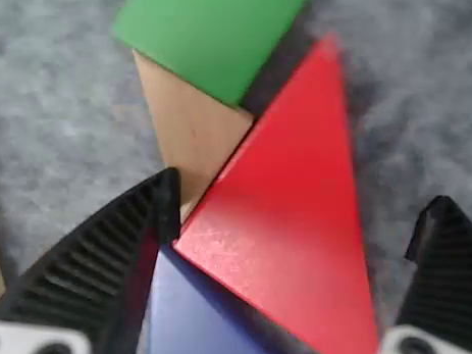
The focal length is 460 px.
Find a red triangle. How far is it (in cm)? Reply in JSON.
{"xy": [287, 175], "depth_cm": 11.1}
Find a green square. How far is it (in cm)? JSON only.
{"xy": [212, 1], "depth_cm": 10.6}
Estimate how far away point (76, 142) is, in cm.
12.6
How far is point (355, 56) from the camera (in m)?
0.114
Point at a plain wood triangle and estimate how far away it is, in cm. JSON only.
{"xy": [191, 128], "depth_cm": 11.8}
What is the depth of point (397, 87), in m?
0.114
